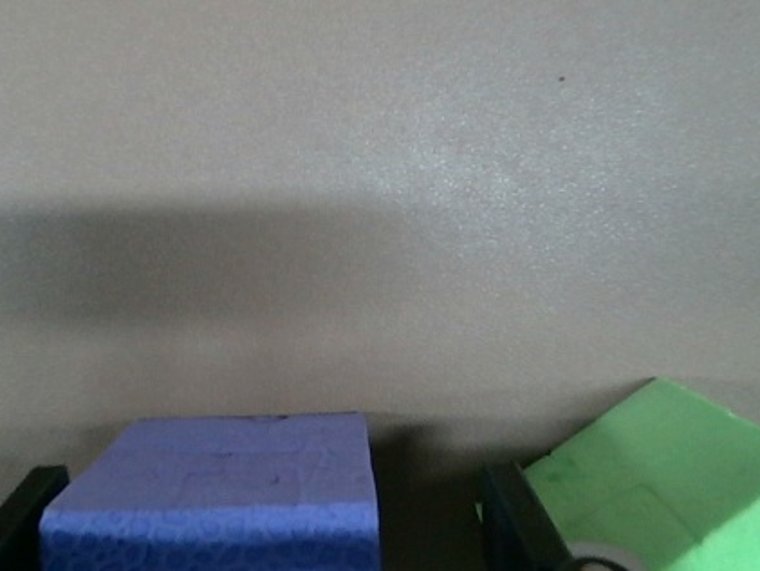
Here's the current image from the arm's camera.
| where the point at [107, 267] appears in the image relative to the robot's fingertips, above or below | Above |
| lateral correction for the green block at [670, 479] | Right |
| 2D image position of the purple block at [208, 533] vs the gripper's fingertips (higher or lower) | Lower |
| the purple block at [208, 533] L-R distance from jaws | Left by 9 mm |
